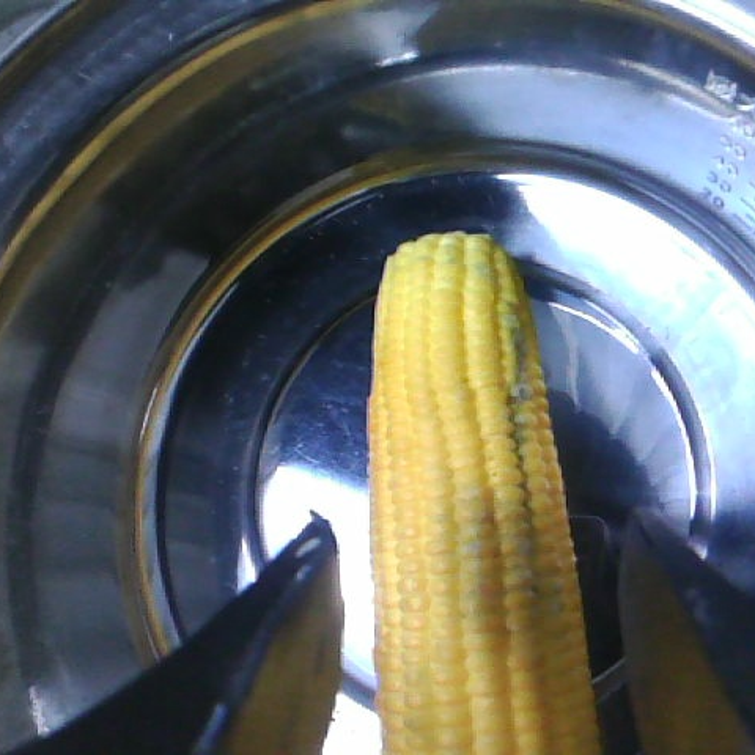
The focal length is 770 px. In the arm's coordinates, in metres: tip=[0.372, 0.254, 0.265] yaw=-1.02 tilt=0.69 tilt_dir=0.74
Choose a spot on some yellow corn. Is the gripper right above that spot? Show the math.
Yellow corn: at (463, 519)
Spot straight below the gripper: (512, 579)
Offset right in the picture ≈ -0.010 m
Offset up in the picture ≈ 0.013 m
Picture right, in the arm's axes = (cos(yaw), sin(yaw)) = (cos(-1.02), sin(-1.02)) = (0.523, -0.852)
Picture up, in the arm's axes = (-sin(yaw), cos(yaw)) = (0.852, 0.523)
Move = offset right · picture right + offset up · picture up = -0.010 · (0.523, -0.852) + 0.013 · (0.852, 0.523) = (0.006, 0.015) m
Target = tip + move = (0.372, 0.254) + (0.006, 0.015) = (0.378, 0.269) m
Length of the move = √(0.006² + 0.015²) = 0.016 m
Lined up (within 0.02 m)? 0.016 < 0.02, so yes
